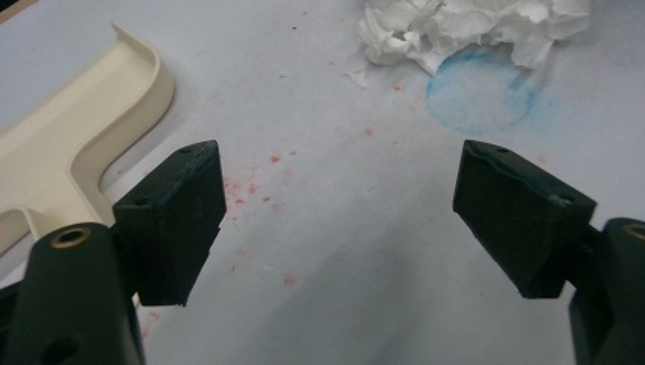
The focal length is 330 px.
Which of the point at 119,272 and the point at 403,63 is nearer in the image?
the point at 119,272

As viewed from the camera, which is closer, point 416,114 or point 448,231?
point 448,231

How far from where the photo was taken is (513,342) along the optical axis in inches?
4.01

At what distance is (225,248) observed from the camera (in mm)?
140

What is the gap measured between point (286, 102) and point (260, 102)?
1.5 cm

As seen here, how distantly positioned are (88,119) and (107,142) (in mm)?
49

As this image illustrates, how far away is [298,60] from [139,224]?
5.67 inches

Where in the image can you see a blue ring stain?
(478,92)

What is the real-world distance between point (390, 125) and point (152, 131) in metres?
0.131

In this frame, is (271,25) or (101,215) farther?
(271,25)

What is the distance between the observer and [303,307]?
0.396 feet

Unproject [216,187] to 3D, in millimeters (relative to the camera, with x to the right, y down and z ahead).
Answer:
(-33, 2, 103)

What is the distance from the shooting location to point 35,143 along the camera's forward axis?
0.202 m

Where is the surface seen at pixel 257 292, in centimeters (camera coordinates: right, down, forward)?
(-2.5, 4.2, 12.7)

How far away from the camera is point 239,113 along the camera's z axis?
0.584 feet

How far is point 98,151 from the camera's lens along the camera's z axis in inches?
6.60

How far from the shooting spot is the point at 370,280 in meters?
0.121

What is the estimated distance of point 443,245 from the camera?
0.121 m
